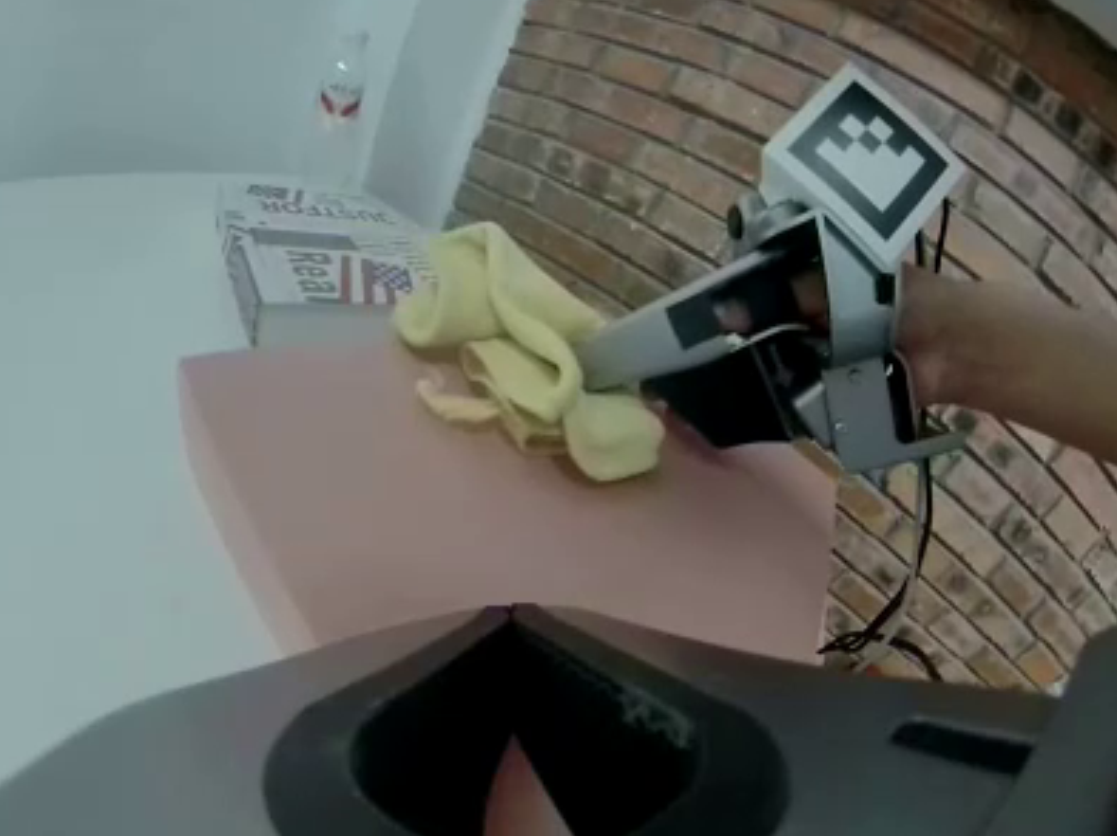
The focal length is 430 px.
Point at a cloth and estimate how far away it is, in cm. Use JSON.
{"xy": [513, 325], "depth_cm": 18.3}
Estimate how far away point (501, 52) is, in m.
0.626
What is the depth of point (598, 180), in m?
0.614
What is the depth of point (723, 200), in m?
0.521
